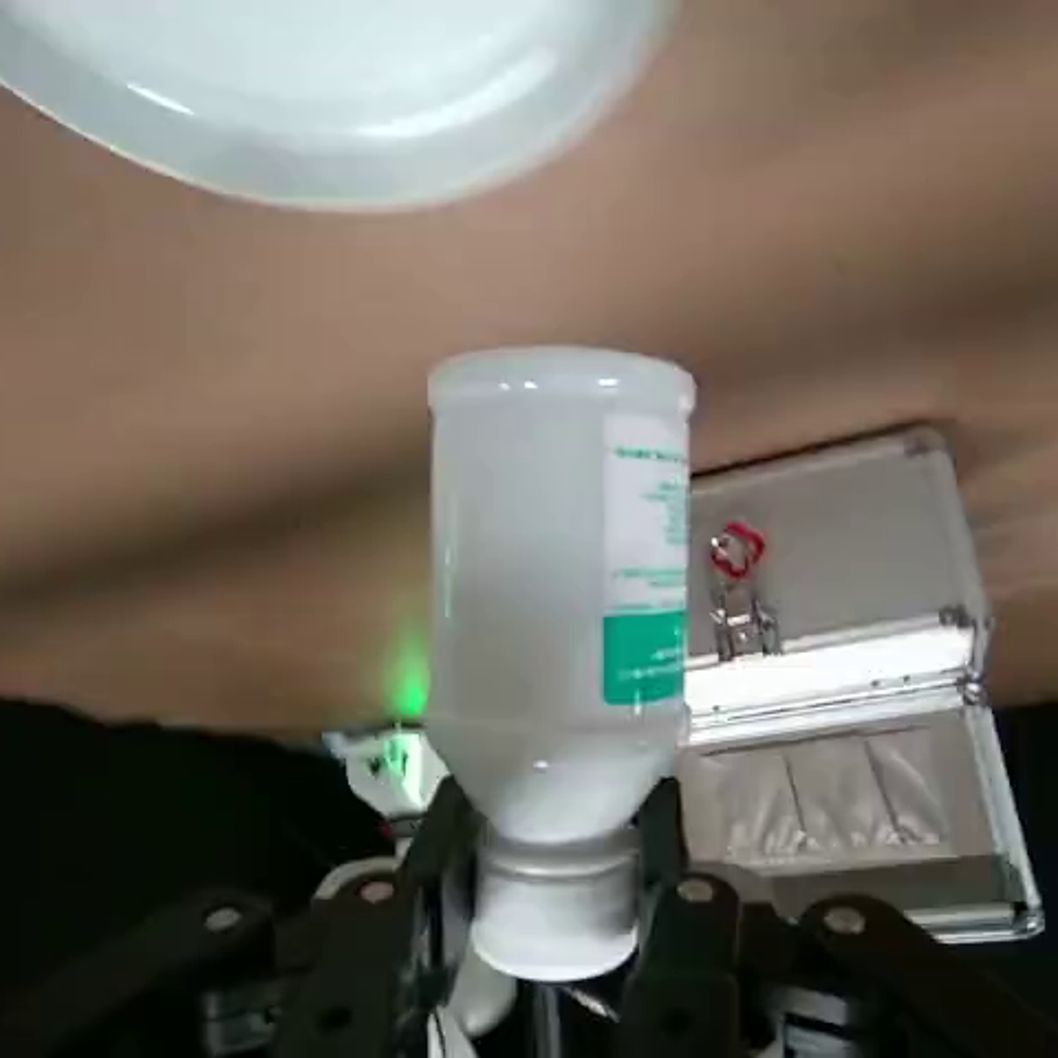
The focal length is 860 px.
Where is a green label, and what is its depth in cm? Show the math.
Location: (644, 644)
Edges: (643, 613), (643, 704)
Span in the image = 704 - 613 = 91 px
Actual span ≈ 1.4 cm
Depth = focal length * actual span / span in the image = 860 * 1.4 / 91 = 13.2 cm
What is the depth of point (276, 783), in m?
1.14
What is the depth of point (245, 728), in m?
1.08
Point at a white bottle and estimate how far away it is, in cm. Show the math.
Location: (556, 715)
Edges: (558, 979), (562, 349)
Span in the image = sqrt((562 - 558)^2 + (979 - 349)^2) = 630 px
Actual span ≈ 9.8 cm
Depth = focal length * actual span / span in the image = 860 * 9.8 / 630 = 13.4 cm
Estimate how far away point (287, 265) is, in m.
0.32
